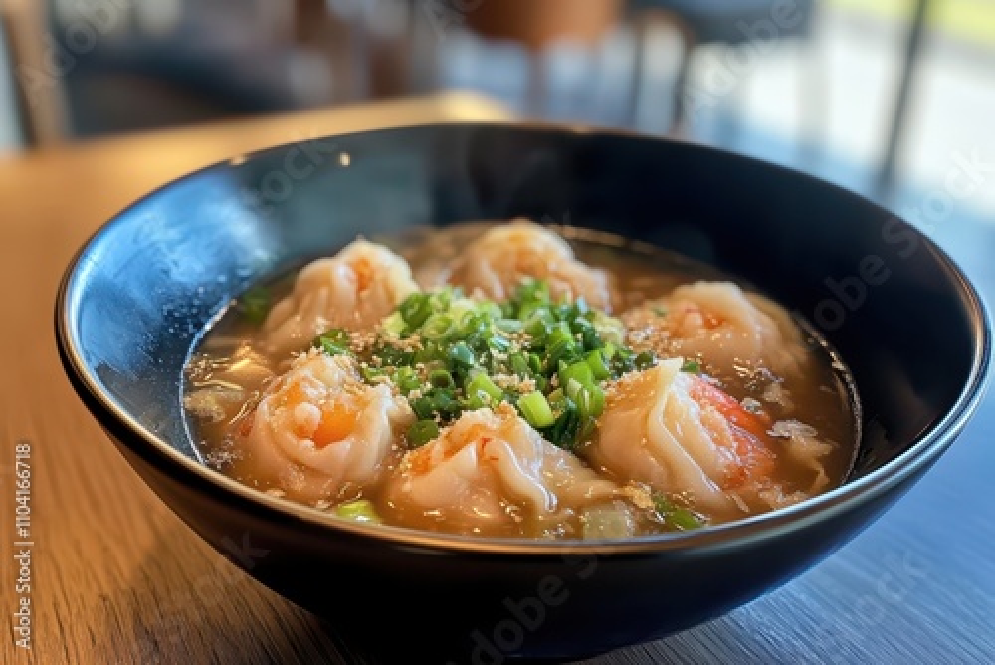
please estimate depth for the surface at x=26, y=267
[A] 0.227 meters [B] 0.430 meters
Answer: B
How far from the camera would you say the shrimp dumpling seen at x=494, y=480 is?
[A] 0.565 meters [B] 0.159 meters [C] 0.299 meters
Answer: C
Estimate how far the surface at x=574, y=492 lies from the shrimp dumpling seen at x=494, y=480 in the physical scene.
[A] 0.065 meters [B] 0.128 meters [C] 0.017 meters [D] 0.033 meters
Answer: C
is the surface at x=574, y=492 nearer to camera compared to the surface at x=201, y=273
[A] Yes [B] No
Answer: A
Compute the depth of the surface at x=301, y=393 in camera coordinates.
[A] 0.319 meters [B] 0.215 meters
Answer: A
